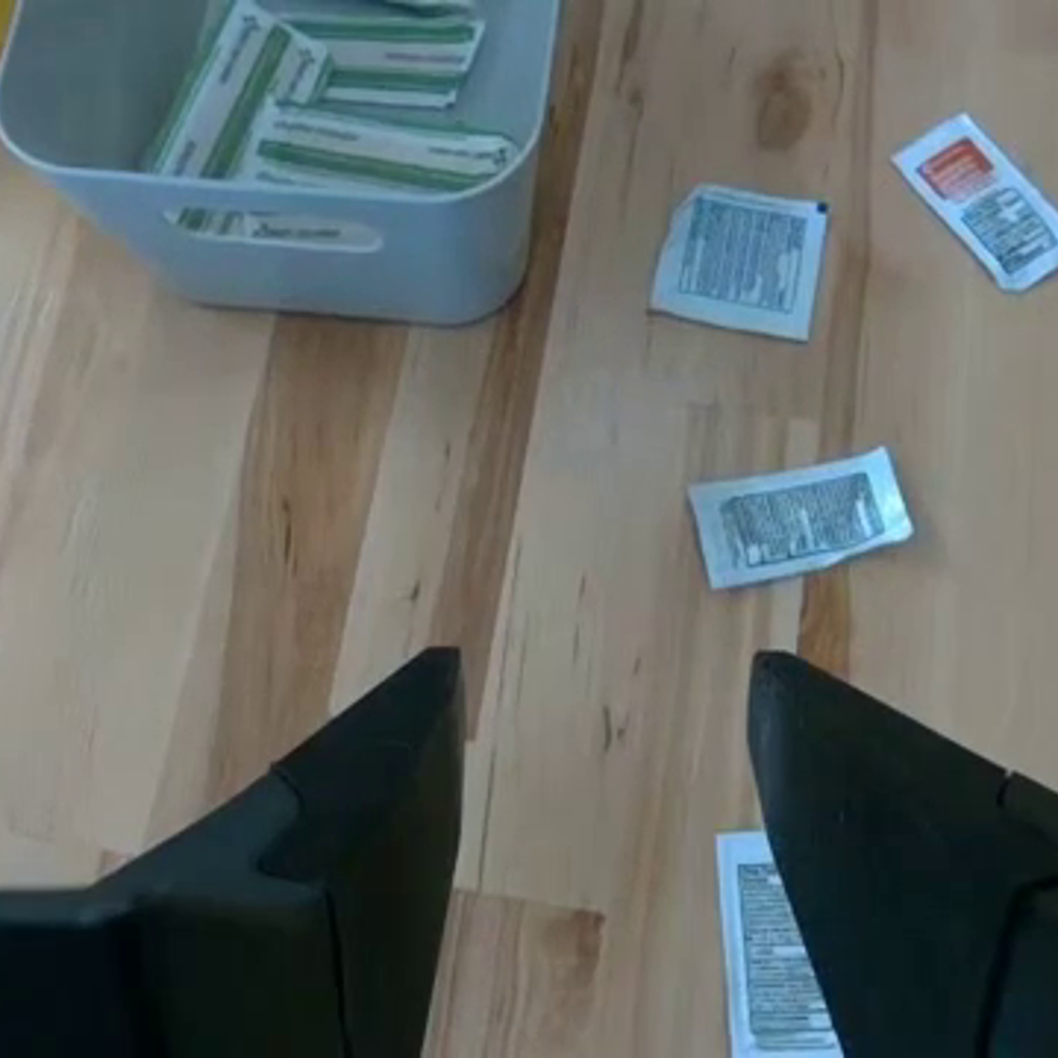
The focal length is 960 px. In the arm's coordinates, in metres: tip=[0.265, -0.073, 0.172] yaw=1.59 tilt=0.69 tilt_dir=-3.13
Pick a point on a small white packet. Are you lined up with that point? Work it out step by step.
Small white packet: at (959, 171)
Going straight down, the gripper lands at: (566, 800)
Error right in the picture ≈ 0.132 m
Error up in the picture ≈ 0.199 m
Picture right, in the arm's axes = (cos(yaw), sin(yaw)) = (cos(1.59), sin(1.59)) = (-0.019, 1.000)
Picture up, in the arm's axes = (-sin(yaw), cos(yaw)) = (-1.000, -0.019)
Move = error right × picture right + error up × picture up = 0.132 × (-0.019, 1.000) + 0.199 × (-1.000, -0.019) = (-0.202, 0.128) m
New position = tip + move = (0.265, -0.073) + (-0.202, 0.128) = (0.063, 0.055) m
Length of the move = √((-0.202)² + 0.128²) = 0.239 m
Lined up (within 0.02 m)? 0.239 ≥ 0.02, so no
